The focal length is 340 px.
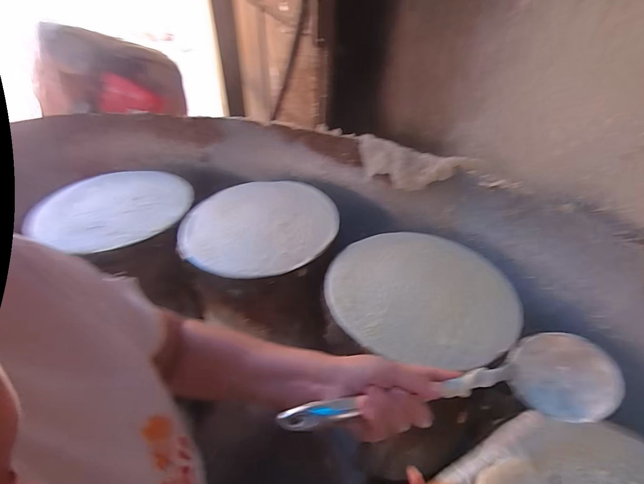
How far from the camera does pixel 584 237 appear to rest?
0.70 metres

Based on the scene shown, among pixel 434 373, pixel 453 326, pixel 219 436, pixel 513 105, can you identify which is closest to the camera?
pixel 434 373

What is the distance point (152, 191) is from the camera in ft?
3.18

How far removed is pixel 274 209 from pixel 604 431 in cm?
75.6

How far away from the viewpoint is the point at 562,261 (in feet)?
2.49

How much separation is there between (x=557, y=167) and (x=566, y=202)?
16.2cm

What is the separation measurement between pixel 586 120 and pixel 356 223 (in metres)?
0.61

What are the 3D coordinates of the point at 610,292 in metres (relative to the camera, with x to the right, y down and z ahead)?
(0.599, 0.104, 0.709)

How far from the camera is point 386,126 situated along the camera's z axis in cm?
141.9

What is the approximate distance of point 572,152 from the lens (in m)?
0.79

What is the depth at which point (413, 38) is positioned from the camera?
4.005 feet

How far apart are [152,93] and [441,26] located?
5.208 ft

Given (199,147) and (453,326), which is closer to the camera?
(453,326)

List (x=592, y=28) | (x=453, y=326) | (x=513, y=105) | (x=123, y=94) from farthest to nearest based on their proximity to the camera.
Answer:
(x=123, y=94) > (x=513, y=105) > (x=592, y=28) > (x=453, y=326)

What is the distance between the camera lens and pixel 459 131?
42.44 inches

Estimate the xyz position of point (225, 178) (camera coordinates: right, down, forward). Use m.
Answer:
(-0.335, -0.220, 1.191)

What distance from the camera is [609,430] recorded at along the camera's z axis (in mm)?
507

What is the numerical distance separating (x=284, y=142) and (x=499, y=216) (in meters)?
0.64

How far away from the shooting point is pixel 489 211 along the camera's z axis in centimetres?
82.9

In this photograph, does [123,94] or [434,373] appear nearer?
[434,373]

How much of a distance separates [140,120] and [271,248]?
0.73m

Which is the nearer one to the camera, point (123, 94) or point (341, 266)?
point (341, 266)

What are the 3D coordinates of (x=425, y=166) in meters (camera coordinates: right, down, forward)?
(0.263, -0.191, 0.868)
